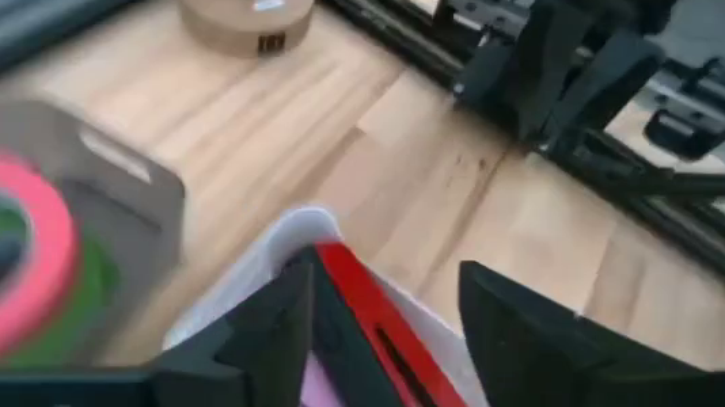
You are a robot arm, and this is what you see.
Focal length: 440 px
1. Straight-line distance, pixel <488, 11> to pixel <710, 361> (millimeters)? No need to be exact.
393
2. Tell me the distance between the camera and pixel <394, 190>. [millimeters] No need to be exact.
404
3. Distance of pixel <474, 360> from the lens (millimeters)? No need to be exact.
95
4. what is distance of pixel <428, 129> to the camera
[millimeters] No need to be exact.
450
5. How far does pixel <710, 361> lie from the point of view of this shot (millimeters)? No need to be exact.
416
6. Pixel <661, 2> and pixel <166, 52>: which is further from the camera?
pixel <166, 52>
